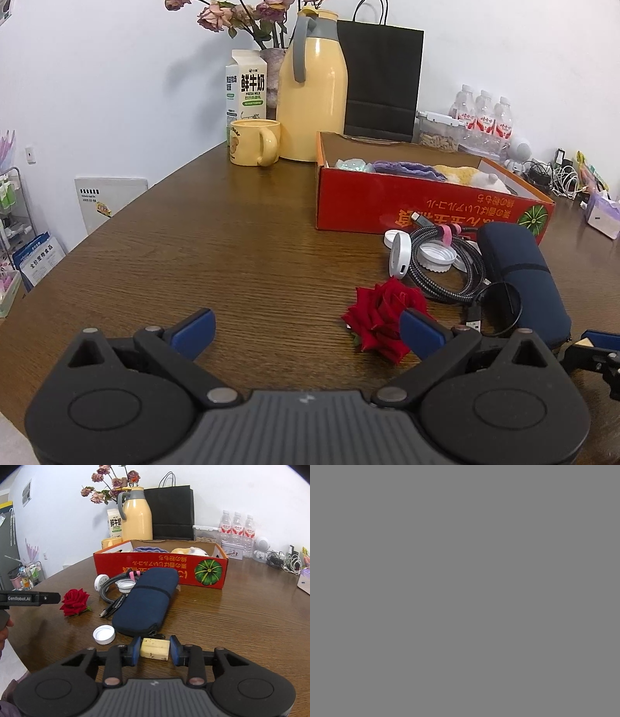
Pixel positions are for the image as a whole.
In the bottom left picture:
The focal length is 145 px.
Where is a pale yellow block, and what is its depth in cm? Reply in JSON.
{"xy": [154, 648], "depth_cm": 13.4}
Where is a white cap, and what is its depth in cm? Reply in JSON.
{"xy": [104, 634], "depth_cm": 18.3}
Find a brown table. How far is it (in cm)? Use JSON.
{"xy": [242, 620], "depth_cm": 20.7}
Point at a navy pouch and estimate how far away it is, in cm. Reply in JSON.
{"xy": [147, 601], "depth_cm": 19.8}
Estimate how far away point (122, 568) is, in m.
0.34
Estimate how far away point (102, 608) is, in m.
0.25
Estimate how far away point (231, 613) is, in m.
0.22
